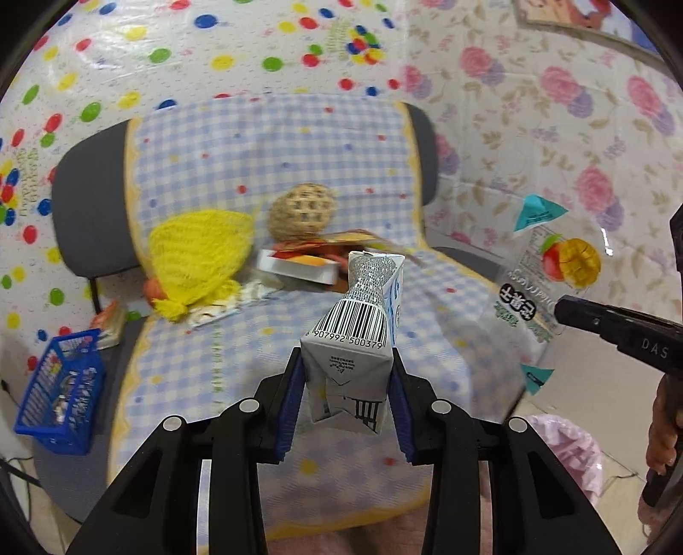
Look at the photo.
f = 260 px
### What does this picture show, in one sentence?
A black gripper holds a white carton with a barcode in front of a seat draped in checked cloth with various items on it.

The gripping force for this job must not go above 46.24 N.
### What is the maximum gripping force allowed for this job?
46.24 N

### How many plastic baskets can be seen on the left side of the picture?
One

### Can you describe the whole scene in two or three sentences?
A gripper with black jaws holds a small carton in front of a seat covered with a blue-and-white checked cloth, on which a woven ball, a yellow mesh item and some packages rest. A blue basket sits to the left, and on the right a hand holds a black device near a clear package with a fruit picture. The wall behind has colourful dots on one side and pink flowers on the other.

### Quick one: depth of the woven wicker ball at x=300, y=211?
319 mm

